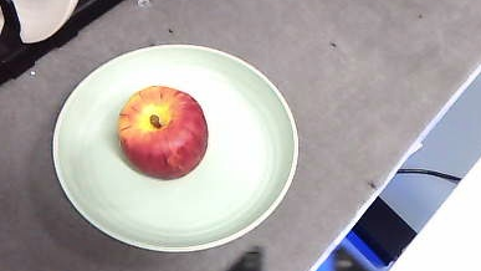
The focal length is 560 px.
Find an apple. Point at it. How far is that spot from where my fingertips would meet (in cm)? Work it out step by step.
Where the fingertips would meet: at (297, 265), depth ≈ 13.3 cm
Apple: at (162, 132), depth ≈ 43.2 cm
Ahead = object depth - fingertip depth = 43.2 - 13.3 = 29.9 cm
Right of the fingertips ≈ -10.3 cm
Down from the fingertips ≈ -4.1 cm
Total distance = √(ahead² + right² + down²) = √(29.9² + (-10.3)² + (-4.1)²) = 31.9 cm
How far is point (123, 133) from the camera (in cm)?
43.5
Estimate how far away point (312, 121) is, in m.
0.532
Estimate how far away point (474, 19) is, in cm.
63.1
